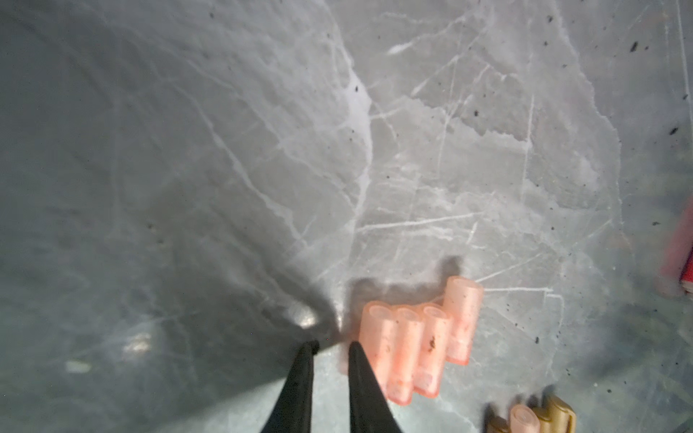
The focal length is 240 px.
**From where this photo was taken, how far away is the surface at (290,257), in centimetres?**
8.8 centimetres

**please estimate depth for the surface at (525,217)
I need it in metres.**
0.136 metres

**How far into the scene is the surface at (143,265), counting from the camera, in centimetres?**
7.1 centimetres

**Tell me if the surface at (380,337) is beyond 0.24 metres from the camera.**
No

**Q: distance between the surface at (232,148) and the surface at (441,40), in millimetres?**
91 millimetres

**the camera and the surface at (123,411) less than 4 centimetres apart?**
No

